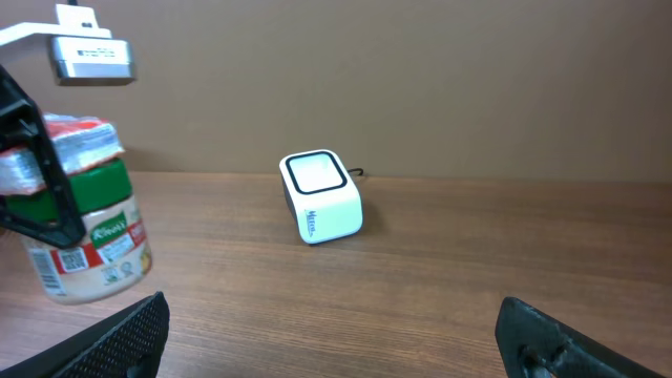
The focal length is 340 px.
**Depth of the spot at pixel <448, 323> from the viewer in centimeters? Number only.**
32.2

**What depth does the camera see the spot at pixel <474, 85> at in centimeters? Number only.**
53.3

**Between the spot at pixel <550, 20> and the spot at pixel <505, 288>, what's closest to the camera?**
spot at pixel <505, 288>

**Distance from camera to the spot at pixel <152, 355>: does it exceed 20 cm?**
No.

**whats closer to the camera the spot at pixel <72, 98> or the spot at pixel <350, 49>**
spot at pixel <350, 49>

